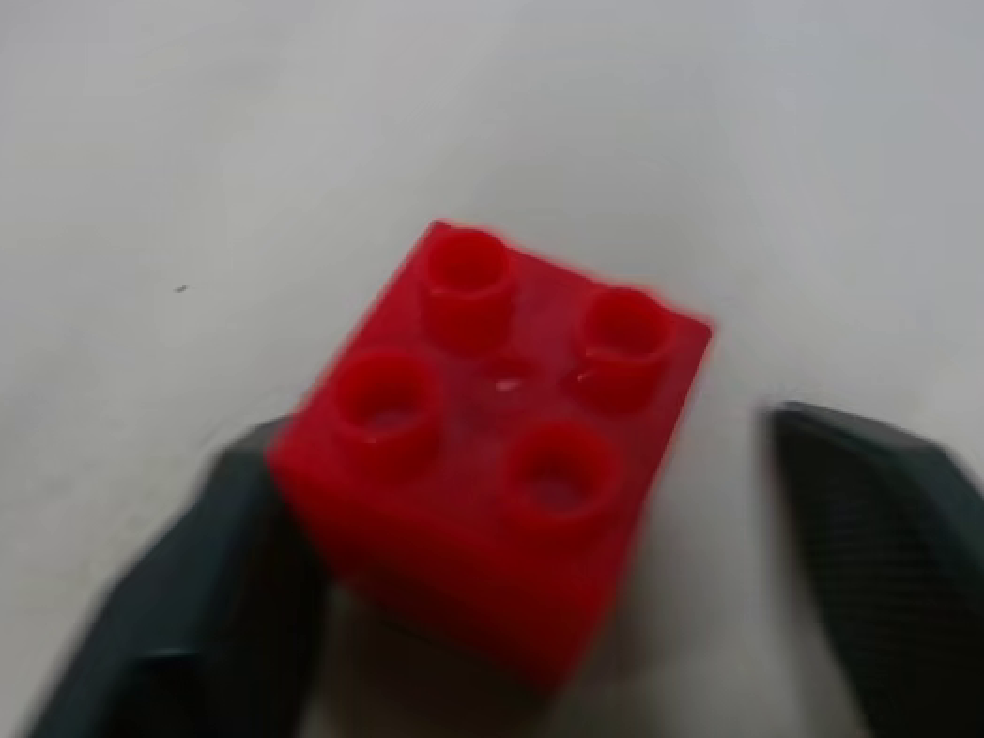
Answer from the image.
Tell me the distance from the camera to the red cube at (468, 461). about 0.069 m
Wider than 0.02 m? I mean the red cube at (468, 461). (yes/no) yes
